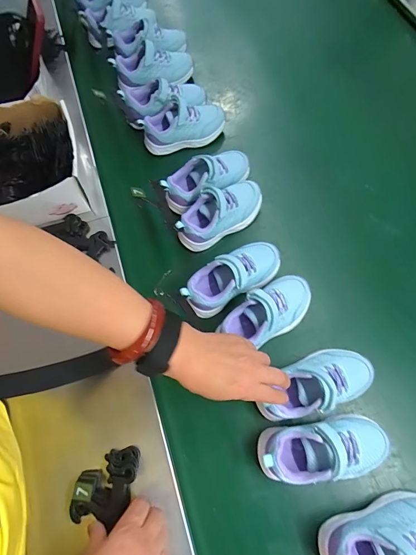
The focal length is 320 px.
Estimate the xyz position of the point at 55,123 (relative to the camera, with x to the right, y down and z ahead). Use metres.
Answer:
(-0.240, -0.242, 0.505)

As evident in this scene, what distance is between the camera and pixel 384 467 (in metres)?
0.426

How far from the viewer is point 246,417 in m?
0.460

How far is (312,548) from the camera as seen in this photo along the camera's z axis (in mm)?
400

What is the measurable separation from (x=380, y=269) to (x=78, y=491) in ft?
2.824

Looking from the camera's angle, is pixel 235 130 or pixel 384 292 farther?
pixel 384 292

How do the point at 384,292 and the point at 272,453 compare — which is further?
the point at 384,292

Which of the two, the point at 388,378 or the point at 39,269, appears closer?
the point at 39,269

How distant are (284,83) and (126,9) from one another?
1.259 ft

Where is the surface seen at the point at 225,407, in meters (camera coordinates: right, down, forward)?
(0.026, 0.192, 0.472)

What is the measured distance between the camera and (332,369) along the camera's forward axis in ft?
1.399

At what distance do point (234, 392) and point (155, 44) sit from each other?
26.80 inches

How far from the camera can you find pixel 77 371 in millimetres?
420

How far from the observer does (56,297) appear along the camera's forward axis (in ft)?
0.827

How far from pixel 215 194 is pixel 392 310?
67.1 centimetres

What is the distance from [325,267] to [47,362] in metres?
0.746

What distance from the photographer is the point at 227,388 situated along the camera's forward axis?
1.070 ft

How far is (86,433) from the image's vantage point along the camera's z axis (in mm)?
479

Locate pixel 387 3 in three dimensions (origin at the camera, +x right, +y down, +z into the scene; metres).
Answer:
(0.703, -1.075, 1.259)

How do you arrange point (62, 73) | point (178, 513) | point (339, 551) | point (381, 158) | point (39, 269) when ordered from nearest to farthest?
point (39, 269) < point (339, 551) < point (178, 513) < point (62, 73) < point (381, 158)

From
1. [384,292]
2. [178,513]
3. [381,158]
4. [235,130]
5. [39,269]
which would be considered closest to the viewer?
[39,269]

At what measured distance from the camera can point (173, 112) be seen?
1.971 feet

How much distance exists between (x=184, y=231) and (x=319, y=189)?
0.463 meters
